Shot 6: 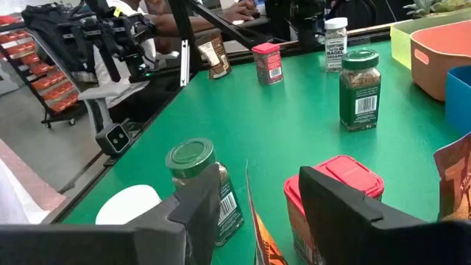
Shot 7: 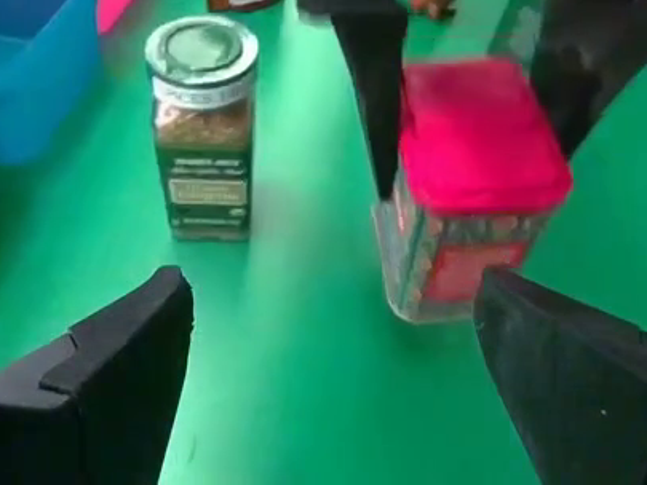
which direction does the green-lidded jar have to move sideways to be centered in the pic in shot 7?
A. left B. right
B
